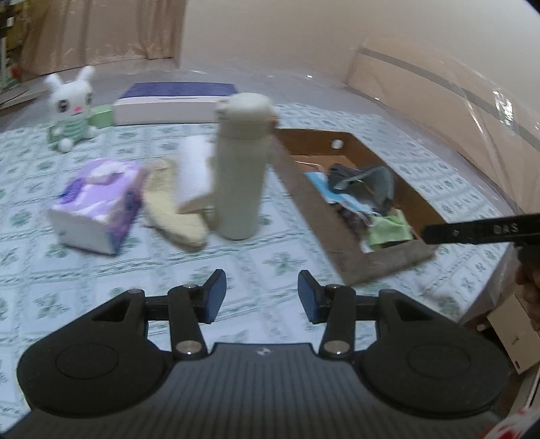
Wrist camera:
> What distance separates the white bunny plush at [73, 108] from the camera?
about 0.396 meters
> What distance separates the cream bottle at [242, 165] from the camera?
about 0.275 meters
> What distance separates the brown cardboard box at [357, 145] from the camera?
about 0.543 meters
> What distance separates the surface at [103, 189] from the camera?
about 0.268 meters
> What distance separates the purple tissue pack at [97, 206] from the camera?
about 0.248 meters
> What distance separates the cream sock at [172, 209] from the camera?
about 0.326 meters
